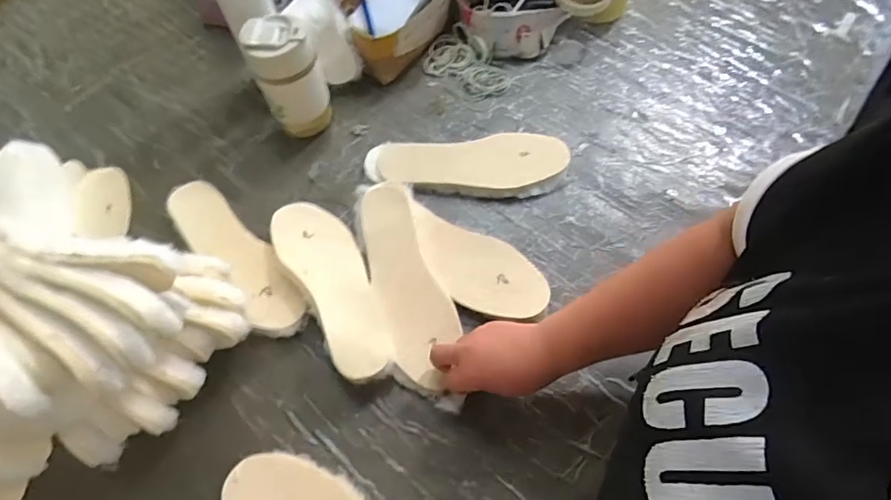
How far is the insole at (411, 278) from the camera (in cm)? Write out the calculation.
Opposite edges: (384, 184), (437, 391)
Actual span ≈ 25.1 cm
Span in pixels = √((437 − 384)² + (391 − 184)²) = 214 px
Focal length ≈ 510 px
Depth = focal length × actual span ÷ span in pixels = 510 × 25.1 ÷ 214 = 59.8 cm
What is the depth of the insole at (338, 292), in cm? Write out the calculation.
Opposite edges: (293, 202), (381, 377)
Actual span ≈ 23.2 cm
Span in pixels = √((381 − 293)² + (377 − 202)²) = 196 px
Depth = focal length × actual span ÷ span in pixels = 510 × 23.2 ÷ 196 = 60.4 cm
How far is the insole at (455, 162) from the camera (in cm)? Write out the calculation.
Opposite edges: (363, 165), (568, 165)
Actual span ≈ 27.7 cm
Span in pixels = 568 − 363 = 205 px
Depth = focal length × actual span ÷ span in pixels = 510 × 27.7 ÷ 205 = 68.9 cm
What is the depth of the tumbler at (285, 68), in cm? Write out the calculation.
Opposite edges: (263, 16), (312, 136)
Actual span ≈ 17.4 cm
Span in pixels = √((312 − 263)² + (136 − 16)²) = 130 px
Depth = focal length × actual span ÷ span in pixels = 510 × 17.4 ÷ 130 = 68.3 cm
